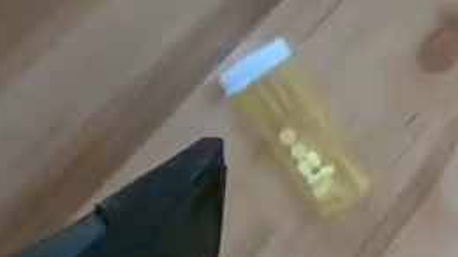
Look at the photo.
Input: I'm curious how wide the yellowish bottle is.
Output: 2.6 centimetres
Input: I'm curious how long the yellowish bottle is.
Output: 7.1 centimetres
